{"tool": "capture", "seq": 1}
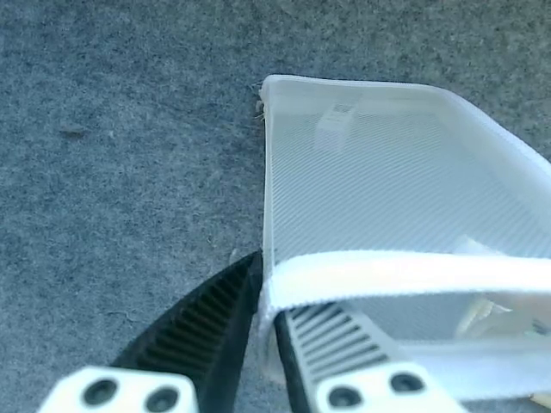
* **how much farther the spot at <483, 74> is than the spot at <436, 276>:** 171 mm
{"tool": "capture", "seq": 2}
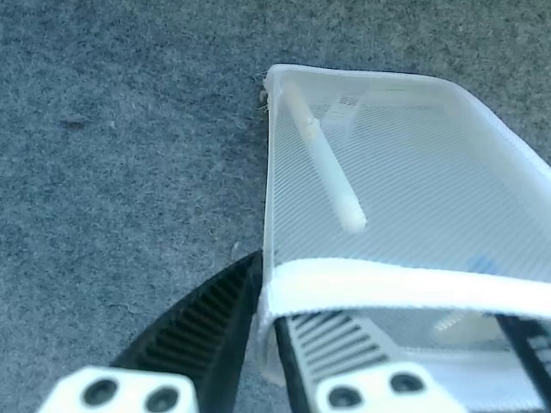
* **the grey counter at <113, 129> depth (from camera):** 278 mm
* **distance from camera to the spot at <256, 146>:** 277 mm
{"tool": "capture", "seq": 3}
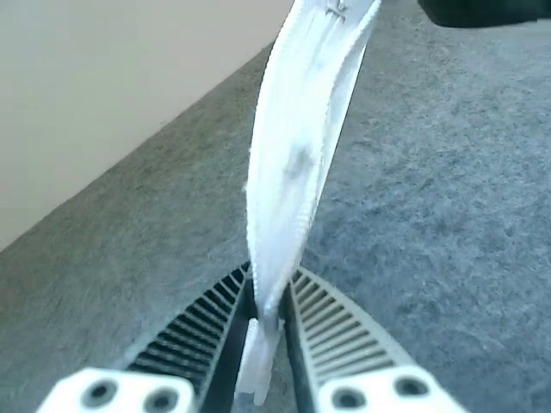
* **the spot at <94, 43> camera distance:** 422 mm
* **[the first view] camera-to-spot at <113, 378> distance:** 76 mm
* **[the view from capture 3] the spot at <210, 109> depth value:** 479 mm
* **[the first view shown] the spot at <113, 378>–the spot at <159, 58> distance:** 253 mm
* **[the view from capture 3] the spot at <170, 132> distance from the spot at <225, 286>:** 406 mm
